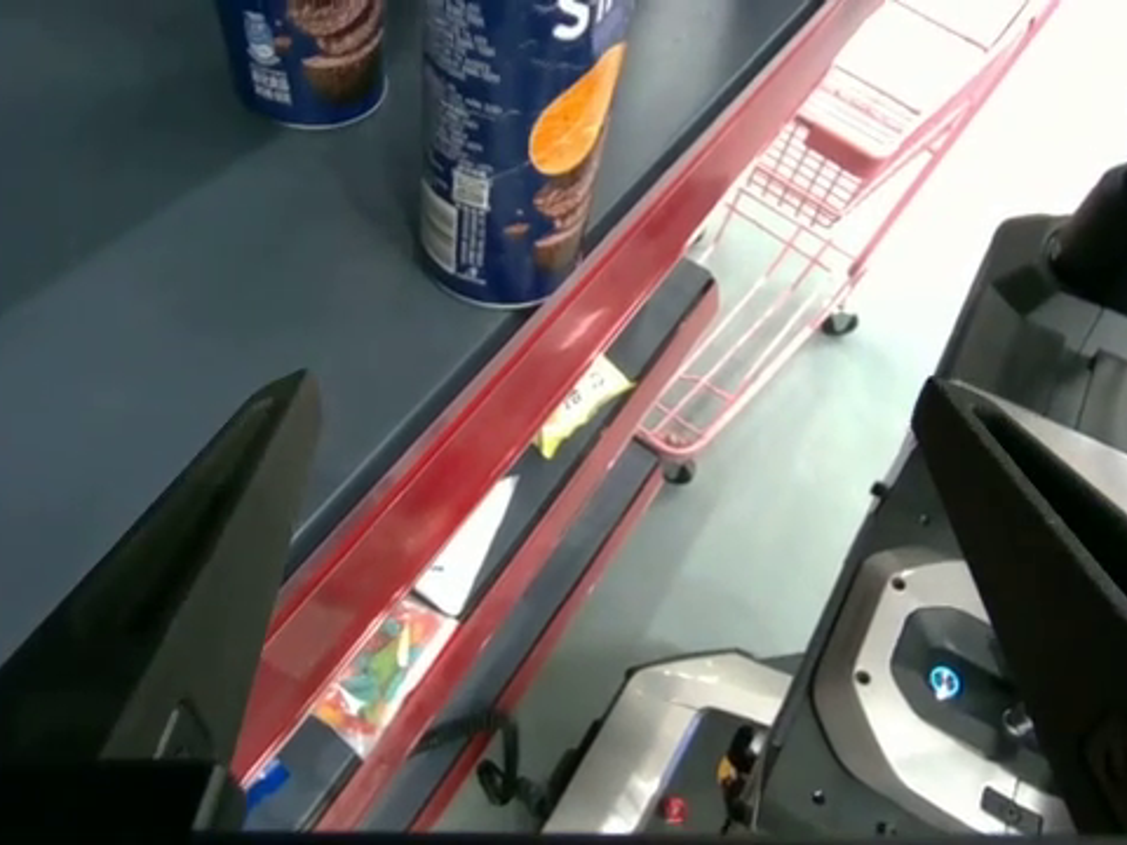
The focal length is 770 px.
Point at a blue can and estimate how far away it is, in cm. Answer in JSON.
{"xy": [522, 55], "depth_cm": 22.1}
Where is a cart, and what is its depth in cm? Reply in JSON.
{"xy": [825, 191], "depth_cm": 86.5}
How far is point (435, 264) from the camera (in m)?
0.299
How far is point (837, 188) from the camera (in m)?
0.844
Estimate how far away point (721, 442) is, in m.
1.435
